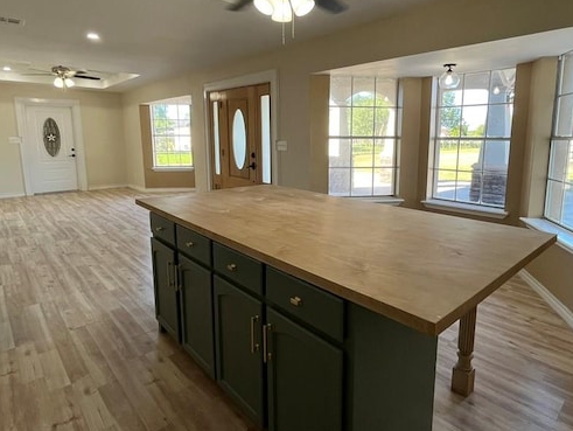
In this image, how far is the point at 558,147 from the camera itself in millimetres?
2865

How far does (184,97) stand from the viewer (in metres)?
6.51

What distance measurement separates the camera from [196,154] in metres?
6.11

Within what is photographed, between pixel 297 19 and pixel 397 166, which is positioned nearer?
pixel 297 19

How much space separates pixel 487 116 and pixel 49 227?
5.86 meters

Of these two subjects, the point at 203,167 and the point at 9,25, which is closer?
the point at 9,25

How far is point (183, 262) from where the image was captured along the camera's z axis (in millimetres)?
1981

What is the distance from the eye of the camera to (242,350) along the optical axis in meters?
1.62

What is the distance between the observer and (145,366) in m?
2.20

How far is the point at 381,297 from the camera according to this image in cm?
91

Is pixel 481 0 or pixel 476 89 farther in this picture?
pixel 476 89

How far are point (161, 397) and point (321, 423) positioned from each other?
105cm

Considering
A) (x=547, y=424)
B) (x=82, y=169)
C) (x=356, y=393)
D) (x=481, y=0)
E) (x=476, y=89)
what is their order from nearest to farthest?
(x=356, y=393)
(x=547, y=424)
(x=481, y=0)
(x=476, y=89)
(x=82, y=169)

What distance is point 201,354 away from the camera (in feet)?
6.55

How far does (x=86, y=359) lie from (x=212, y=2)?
2.61 meters

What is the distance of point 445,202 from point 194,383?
10.4ft

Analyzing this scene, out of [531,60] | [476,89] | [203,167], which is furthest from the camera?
[203,167]

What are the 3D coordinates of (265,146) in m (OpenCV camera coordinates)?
(-0.26, -0.92, 4.71)

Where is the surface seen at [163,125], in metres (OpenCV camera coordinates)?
(-2.68, -2.01, 8.06)

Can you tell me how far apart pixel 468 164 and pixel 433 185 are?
474 mm

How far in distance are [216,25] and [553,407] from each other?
3679 millimetres

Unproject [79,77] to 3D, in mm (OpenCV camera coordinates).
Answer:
(-3540, -2396, 6348)

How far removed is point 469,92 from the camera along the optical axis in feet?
11.9
